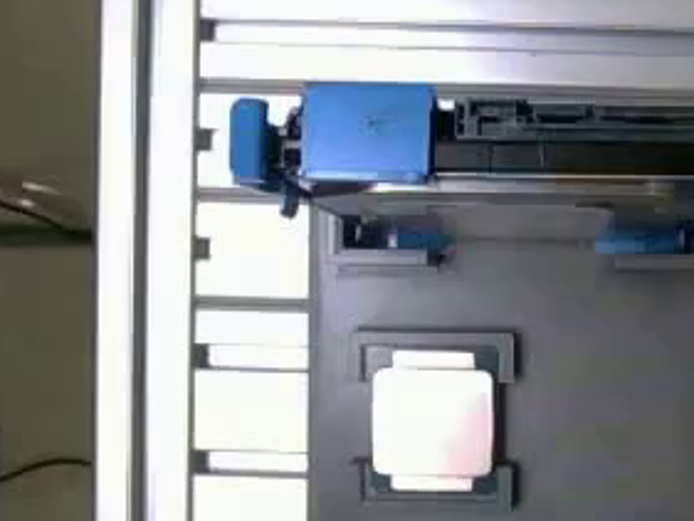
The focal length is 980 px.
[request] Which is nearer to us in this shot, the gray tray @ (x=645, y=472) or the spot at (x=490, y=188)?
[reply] The spot at (x=490, y=188) is closer to the camera.
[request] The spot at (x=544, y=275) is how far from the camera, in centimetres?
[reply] It's 34.4 cm away.
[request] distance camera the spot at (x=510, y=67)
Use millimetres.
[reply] 357 mm or so.
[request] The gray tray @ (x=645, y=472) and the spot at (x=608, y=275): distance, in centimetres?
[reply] Approximately 7.3 cm.
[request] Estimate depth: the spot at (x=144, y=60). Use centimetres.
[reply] Depth: 38.5 cm.
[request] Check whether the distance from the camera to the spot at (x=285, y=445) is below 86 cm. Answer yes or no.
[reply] yes
